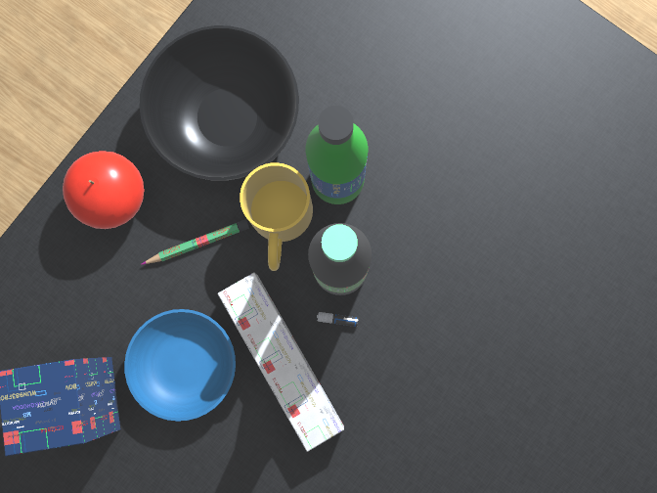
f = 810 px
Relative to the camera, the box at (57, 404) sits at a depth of 77 centimeters.
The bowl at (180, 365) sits 89 centimeters from the camera.
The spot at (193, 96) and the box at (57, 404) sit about 37 centimeters from each other.
